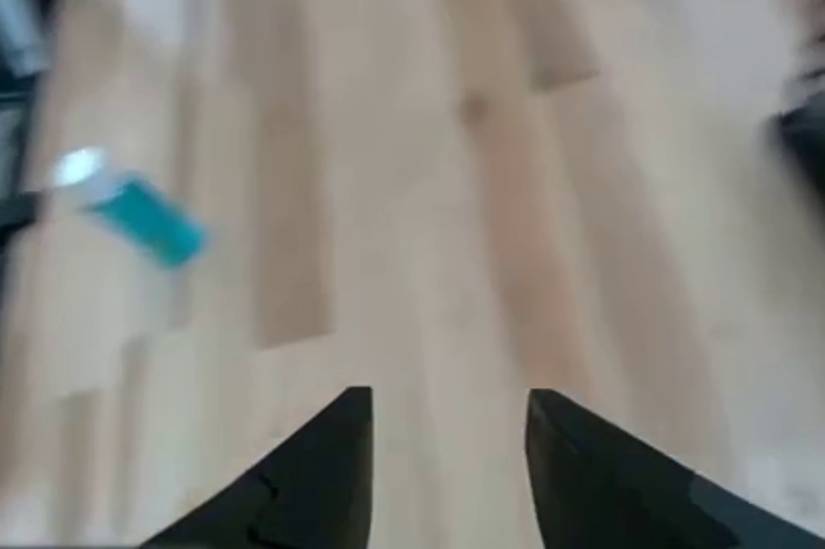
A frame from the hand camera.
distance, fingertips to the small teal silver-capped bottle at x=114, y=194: 294 mm
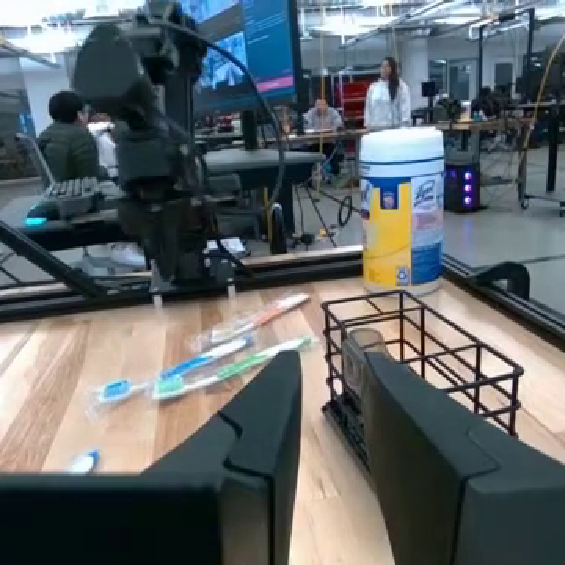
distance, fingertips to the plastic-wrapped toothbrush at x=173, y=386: 421 mm
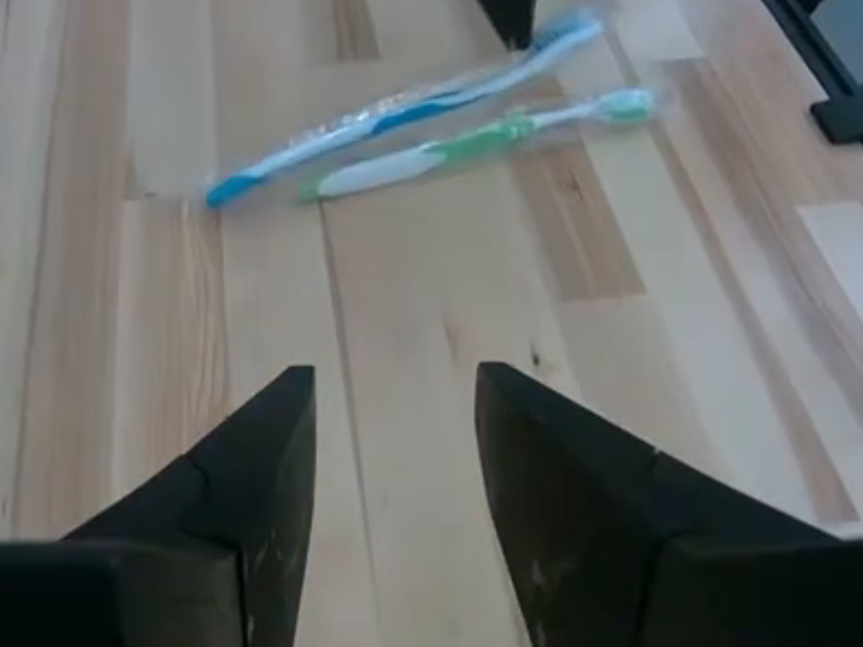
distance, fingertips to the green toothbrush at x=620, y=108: 299 mm
